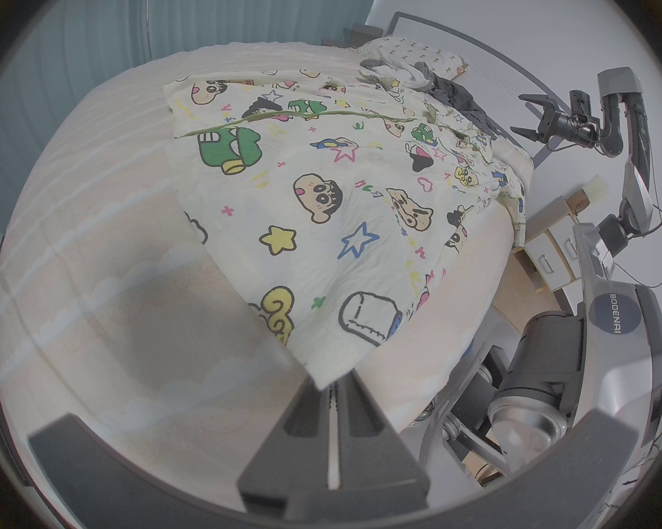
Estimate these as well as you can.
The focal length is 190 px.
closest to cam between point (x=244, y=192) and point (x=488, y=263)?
point (x=244, y=192)

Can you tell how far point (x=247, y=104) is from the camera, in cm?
17.0 centimetres

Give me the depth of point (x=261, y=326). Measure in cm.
9.2 centimetres

